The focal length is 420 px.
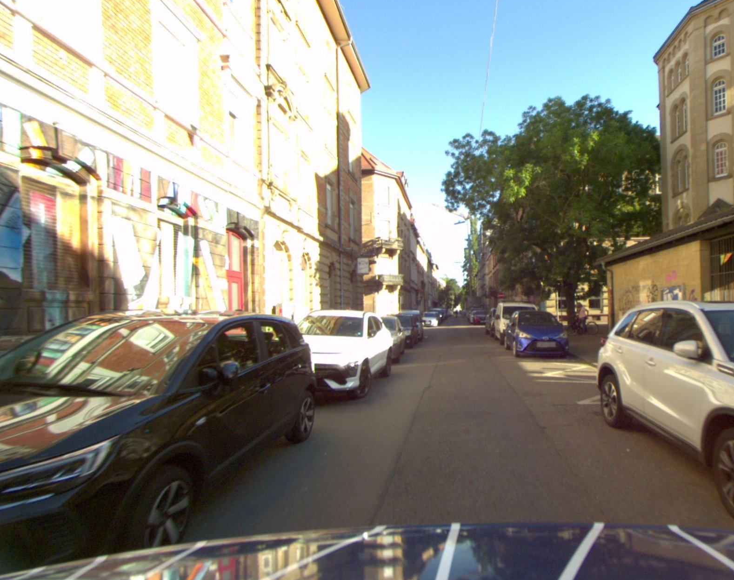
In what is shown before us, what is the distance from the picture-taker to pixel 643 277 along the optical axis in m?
13.0

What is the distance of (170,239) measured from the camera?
10401 millimetres

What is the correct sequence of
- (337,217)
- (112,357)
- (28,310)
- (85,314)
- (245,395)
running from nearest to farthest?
1. (112,357)
2. (245,395)
3. (28,310)
4. (85,314)
5. (337,217)

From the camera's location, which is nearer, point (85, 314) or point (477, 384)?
point (85, 314)

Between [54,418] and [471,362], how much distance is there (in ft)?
36.4

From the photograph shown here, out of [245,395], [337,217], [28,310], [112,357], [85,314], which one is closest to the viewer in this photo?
[112,357]

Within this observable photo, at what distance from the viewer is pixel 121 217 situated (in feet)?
28.5

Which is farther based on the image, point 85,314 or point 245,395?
point 85,314

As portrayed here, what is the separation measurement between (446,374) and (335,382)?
4.42 m

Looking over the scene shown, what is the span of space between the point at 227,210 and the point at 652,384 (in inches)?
429

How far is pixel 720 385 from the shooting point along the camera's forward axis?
8.90 ft

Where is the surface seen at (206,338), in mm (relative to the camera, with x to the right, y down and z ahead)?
(-1334, 440, 4098)

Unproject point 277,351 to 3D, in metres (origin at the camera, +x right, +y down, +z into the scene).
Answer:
(-0.93, 0.71, 5.09)

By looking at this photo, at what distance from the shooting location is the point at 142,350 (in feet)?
12.5

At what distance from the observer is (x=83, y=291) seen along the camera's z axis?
7988 millimetres

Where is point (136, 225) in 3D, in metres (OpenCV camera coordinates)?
(-4.05, -1.15, 8.98)

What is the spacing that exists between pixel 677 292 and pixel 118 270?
13266 millimetres

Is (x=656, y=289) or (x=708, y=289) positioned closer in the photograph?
(x=708, y=289)

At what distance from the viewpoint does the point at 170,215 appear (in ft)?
33.8

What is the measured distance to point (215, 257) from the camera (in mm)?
11388

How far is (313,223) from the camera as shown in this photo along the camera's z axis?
18.4 m

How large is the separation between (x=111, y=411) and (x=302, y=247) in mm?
14106

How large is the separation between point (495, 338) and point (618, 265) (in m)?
7.13
